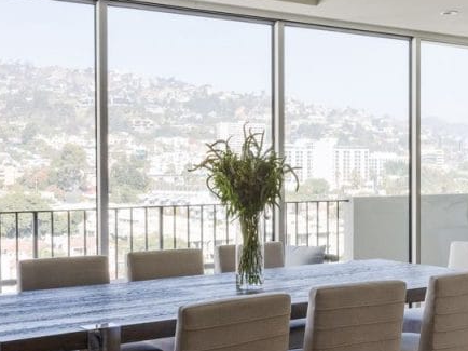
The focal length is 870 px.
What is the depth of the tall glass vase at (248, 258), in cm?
415.6
